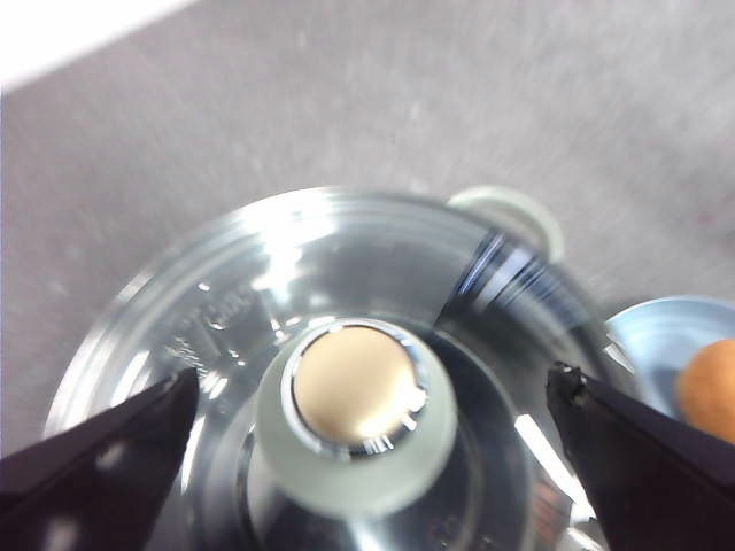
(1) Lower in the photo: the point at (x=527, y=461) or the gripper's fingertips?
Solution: The point at (x=527, y=461).
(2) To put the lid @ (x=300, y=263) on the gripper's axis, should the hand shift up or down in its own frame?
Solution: Down.
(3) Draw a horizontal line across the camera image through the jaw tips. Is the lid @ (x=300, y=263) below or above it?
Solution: Above.
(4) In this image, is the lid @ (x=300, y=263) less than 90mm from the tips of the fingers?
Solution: No.
